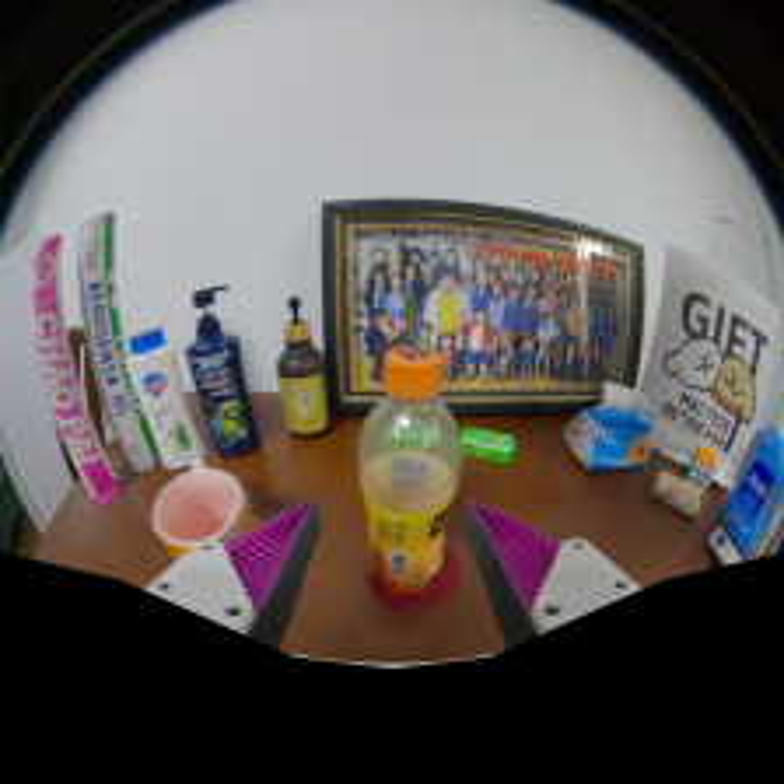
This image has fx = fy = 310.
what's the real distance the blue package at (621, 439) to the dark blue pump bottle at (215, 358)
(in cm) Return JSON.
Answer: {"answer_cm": 57.4}
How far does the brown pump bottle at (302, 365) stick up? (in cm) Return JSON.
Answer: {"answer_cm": 16.9}
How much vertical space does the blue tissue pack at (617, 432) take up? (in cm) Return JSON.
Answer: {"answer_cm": 10.5}
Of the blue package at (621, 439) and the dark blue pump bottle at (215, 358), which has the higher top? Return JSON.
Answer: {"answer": "dark blue pump bottle"}
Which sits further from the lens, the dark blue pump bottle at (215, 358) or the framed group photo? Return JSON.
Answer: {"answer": "framed group photo"}
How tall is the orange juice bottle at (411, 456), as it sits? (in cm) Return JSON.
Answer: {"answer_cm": 21.6}
